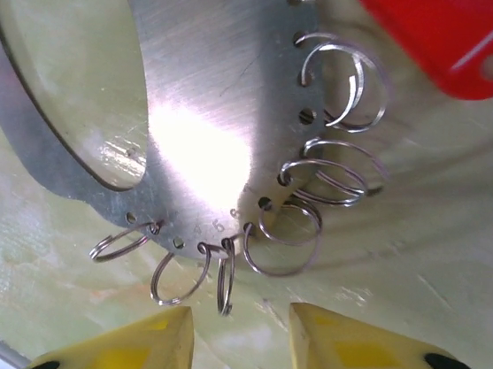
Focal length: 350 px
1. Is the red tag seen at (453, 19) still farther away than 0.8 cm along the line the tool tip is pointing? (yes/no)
Yes.
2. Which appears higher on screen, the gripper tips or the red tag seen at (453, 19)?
The red tag seen at (453, 19).
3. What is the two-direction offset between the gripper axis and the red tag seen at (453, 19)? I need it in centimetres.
Right 4.9 cm and up 7.4 cm.
